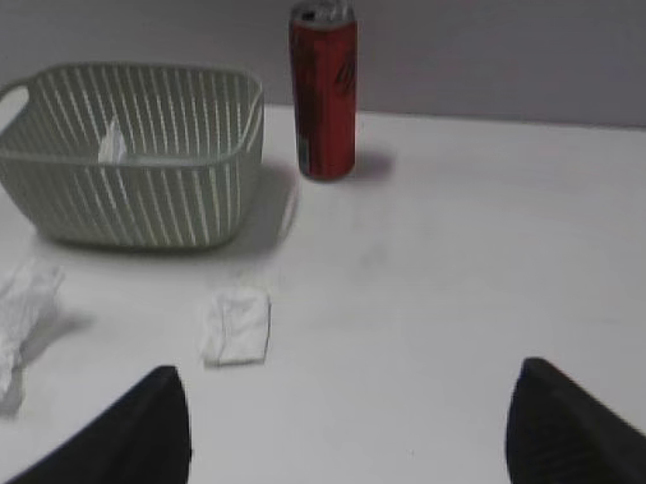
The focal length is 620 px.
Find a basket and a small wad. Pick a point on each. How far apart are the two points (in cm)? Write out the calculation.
Basket: at (139, 193), depth ≈ 46.5 cm
Small wad: at (234, 327), depth ≈ 45.9 cm
Gap across the image ≈ 12.1 cm
Depth gap = 46.5 − 45.9 = 0.6 cm
Total distance = √(gap across the image² + depth gap²) = √(12.1² + 0.6²) = 12.1 cm
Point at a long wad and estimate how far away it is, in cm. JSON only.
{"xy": [0, 339], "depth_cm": 43.1}
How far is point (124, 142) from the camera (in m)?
0.601
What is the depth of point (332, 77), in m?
0.528
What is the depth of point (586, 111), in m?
0.659
